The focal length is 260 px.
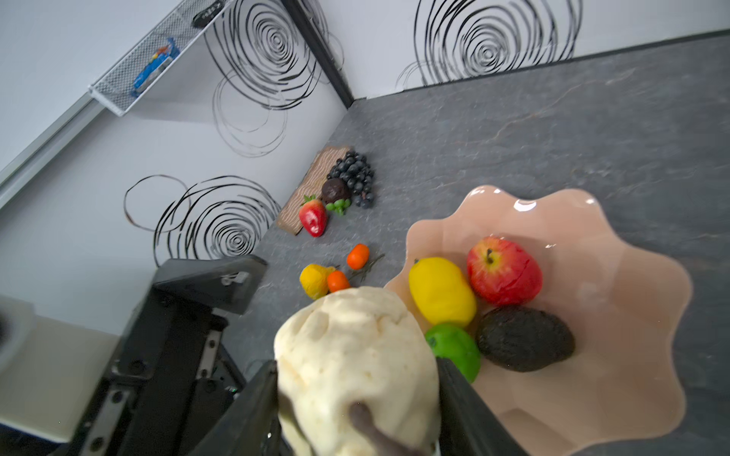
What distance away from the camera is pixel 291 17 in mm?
690

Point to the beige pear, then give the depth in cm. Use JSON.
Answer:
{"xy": [347, 339], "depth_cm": 7.7}

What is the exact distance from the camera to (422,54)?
2.046ft

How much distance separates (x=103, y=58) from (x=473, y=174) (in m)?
0.67

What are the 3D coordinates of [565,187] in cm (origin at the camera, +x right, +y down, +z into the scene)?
(27.6, -4.7, 33.5)

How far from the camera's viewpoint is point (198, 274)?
164mm

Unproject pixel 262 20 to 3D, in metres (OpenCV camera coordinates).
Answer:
(-0.235, -0.487, 0.644)

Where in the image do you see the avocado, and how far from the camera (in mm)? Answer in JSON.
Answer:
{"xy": [523, 337], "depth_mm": 227}

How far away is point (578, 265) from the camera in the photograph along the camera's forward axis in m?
0.26

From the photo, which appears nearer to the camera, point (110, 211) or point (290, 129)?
point (110, 211)

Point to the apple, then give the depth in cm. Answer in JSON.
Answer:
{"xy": [502, 270], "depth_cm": 25.5}

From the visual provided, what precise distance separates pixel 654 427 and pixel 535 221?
18.3 cm

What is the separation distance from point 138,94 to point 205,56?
0.642 ft

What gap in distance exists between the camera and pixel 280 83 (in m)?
0.70

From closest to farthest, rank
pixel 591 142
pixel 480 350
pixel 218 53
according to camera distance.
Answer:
1. pixel 480 350
2. pixel 591 142
3. pixel 218 53

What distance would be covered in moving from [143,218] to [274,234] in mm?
270

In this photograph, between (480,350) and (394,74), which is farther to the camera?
(394,74)

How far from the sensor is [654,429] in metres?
0.16

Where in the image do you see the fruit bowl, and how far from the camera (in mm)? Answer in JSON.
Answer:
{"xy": [612, 315], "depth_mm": 231}

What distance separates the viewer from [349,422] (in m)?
0.07

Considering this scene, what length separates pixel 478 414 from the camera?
66mm

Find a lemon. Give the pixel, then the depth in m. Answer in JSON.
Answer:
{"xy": [440, 290], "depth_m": 0.268}
